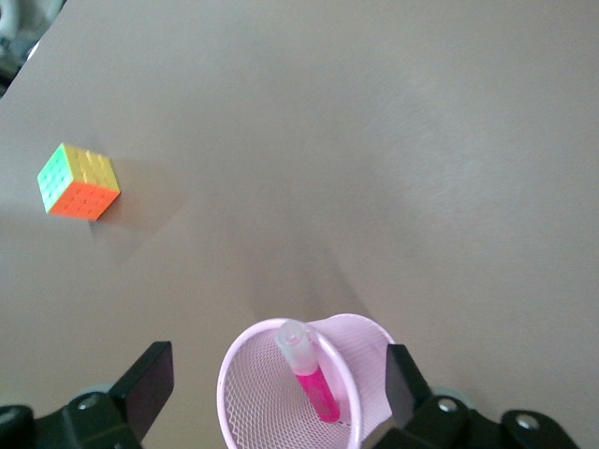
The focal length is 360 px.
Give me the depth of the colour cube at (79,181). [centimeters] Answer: 40
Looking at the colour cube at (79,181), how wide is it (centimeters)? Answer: 9
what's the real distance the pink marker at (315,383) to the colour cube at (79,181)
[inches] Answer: 14
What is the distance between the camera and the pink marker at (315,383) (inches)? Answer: 8
